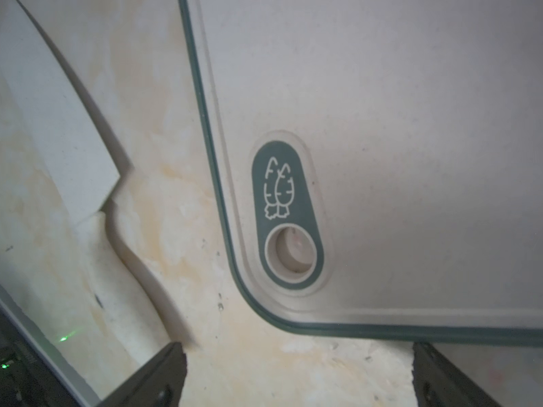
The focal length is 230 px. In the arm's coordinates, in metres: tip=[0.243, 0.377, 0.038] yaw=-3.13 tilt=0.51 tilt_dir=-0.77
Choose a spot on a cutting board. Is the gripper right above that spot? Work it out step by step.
Cutting board: pixel (418, 141)
Going straight down, the gripper lands at: (316, 314)
Gap right in the picture ≈ 0.040 m
Gap up in the picture ≈ 0.075 m
Picture right, in the arm's axes = (cos(yaw), sin(yaw)) = (cos(-3.13), sin(-3.13)) = (-1.000, -0.012)
Picture up, in the arm's axes = (-sin(yaw), cos(yaw)) = (0.012, -1.000)
Move = gap right × picture right + gap up × picture up = 0.040 × (-1.000, -0.012) + 0.075 × (0.012, -1.000) = (-0.039, -0.075) m
New position = tip + move = (0.243, 0.377) + (-0.039, -0.075) = (0.204, 0.302) m
Length of the move = √((-0.039)² + (-0.075)²) = 0.085 m
Lined up (within 0.02 m)? 0.085 ≥ 0.02, so no
